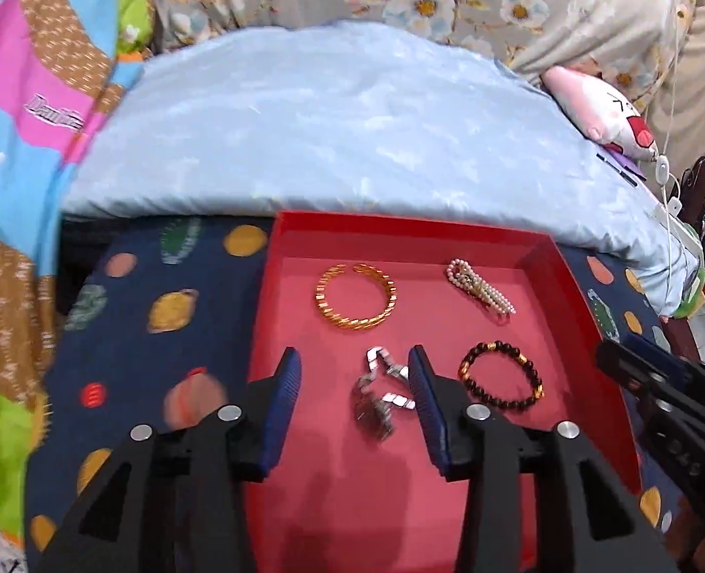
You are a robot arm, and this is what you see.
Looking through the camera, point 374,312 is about 0.228m away.
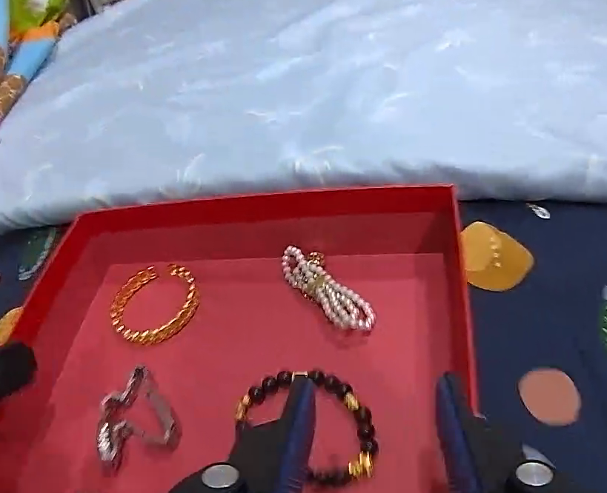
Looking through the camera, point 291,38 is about 0.460m away.
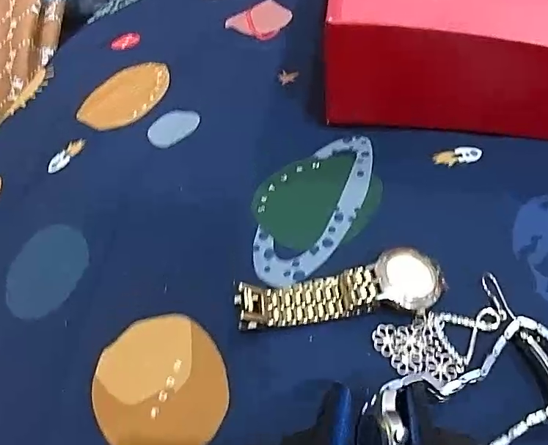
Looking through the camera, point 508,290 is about 0.135m away.
